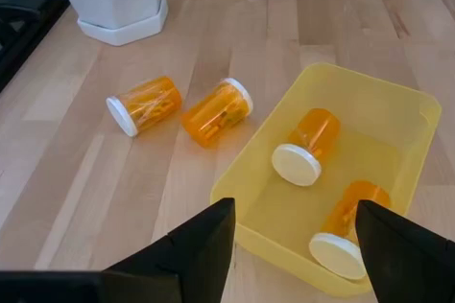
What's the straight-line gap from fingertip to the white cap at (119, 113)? about 0.267 meters
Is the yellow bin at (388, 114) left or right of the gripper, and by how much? right 0.106 meters
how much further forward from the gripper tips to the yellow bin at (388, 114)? about 0.205 meters
